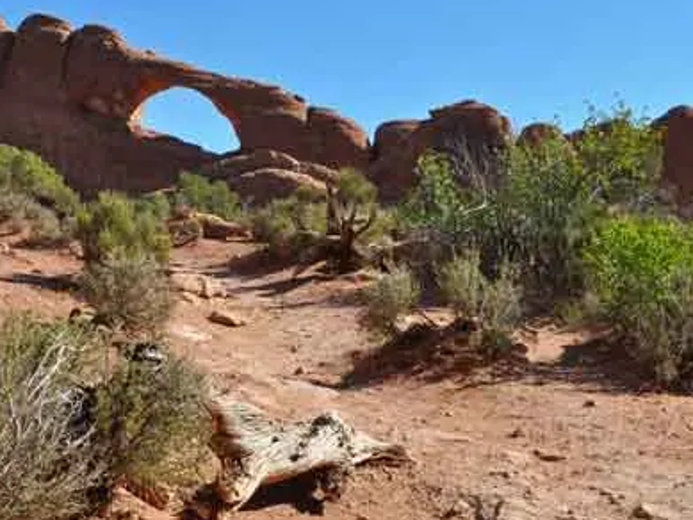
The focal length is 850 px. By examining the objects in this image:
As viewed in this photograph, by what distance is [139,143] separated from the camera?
38.9 meters

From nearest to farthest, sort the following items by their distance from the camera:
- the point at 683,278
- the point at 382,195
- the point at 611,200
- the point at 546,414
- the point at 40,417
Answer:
1. the point at 40,417
2. the point at 546,414
3. the point at 683,278
4. the point at 611,200
5. the point at 382,195

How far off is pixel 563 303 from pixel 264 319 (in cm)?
397

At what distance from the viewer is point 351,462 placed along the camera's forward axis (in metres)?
5.14

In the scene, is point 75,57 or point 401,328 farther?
point 75,57

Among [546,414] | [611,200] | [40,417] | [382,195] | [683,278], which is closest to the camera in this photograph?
[40,417]

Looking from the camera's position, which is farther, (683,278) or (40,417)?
(683,278)

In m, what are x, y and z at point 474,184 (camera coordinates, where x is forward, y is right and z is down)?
(14.41, 2.20, -1.30)

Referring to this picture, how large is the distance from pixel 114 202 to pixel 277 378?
880 centimetres

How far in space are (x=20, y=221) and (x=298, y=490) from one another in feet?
48.3

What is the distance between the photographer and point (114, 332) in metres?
7.48

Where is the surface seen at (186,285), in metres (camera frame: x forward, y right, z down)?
(12.22, -2.23, 0.35)

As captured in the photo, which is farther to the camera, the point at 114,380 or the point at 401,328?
the point at 401,328

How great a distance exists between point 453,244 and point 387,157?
25.7m

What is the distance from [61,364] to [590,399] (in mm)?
4690

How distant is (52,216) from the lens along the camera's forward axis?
1865 cm

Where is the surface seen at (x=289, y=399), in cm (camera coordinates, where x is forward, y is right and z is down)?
(679, -43, 109)

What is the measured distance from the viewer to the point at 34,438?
3.46 metres

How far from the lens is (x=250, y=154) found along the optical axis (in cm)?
3756

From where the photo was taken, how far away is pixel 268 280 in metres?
15.8

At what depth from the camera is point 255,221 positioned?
21.5 metres

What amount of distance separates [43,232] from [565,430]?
1307cm

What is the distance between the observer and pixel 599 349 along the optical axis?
8.94m
